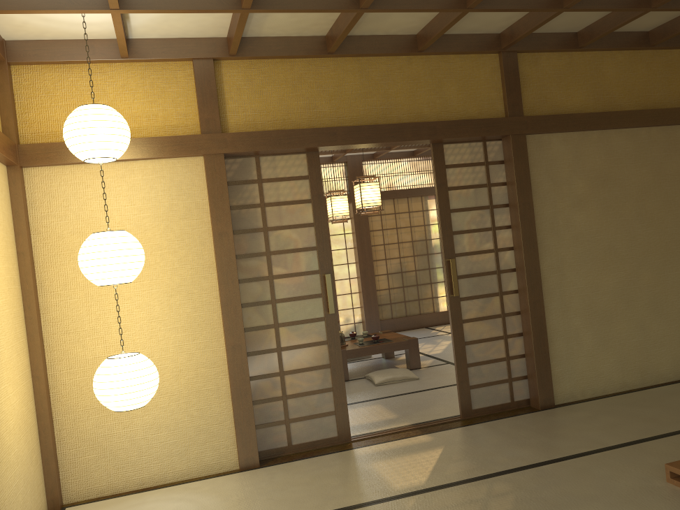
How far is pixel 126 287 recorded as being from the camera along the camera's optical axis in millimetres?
4216

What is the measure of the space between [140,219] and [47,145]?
738mm

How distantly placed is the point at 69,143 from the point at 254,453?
2.39 m

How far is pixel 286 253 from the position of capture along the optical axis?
4643 millimetres

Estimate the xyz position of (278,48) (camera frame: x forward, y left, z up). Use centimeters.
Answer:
(447, 44, 148)

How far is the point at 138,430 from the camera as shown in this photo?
13.8 ft

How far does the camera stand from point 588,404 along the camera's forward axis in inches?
196

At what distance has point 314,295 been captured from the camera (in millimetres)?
4693

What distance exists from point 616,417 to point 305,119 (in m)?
3.18

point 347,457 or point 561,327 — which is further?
point 561,327

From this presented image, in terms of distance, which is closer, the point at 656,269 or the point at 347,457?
the point at 347,457

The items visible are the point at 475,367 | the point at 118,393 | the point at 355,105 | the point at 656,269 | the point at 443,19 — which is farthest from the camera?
the point at 656,269

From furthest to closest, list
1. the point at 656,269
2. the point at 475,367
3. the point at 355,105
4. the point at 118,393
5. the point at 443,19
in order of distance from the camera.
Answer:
the point at 656,269 > the point at 475,367 > the point at 355,105 > the point at 443,19 > the point at 118,393

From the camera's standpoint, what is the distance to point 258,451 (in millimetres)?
4381

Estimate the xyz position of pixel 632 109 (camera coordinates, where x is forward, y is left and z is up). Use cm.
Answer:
(535, -253, 126)

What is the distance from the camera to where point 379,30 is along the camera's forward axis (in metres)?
4.58

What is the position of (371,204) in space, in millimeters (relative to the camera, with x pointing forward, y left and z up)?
(6264, -318, 512)

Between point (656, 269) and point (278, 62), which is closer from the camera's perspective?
point (278, 62)

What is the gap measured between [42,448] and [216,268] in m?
1.59

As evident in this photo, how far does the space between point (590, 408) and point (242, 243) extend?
299 cm

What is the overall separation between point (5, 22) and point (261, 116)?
166 cm

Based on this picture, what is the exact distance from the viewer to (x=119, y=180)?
4.22m

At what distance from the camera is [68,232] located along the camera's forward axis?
13.6ft
